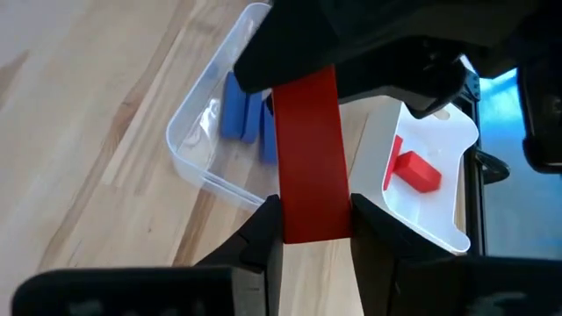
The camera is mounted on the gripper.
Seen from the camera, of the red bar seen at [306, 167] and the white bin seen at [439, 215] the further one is the white bin.
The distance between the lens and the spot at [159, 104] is 30.3cm.
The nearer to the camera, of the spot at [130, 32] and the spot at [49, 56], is the spot at [49, 56].
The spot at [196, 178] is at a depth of 29.1cm.
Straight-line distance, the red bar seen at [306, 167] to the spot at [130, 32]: 31.3cm.
